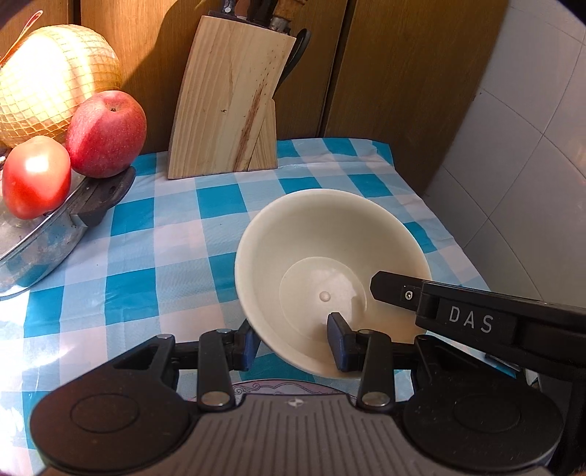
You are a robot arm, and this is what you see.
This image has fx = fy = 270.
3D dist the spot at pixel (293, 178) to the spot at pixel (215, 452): 364 millimetres.
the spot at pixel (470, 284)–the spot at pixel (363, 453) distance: 336 millimetres.
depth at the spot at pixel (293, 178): 375 millimetres.
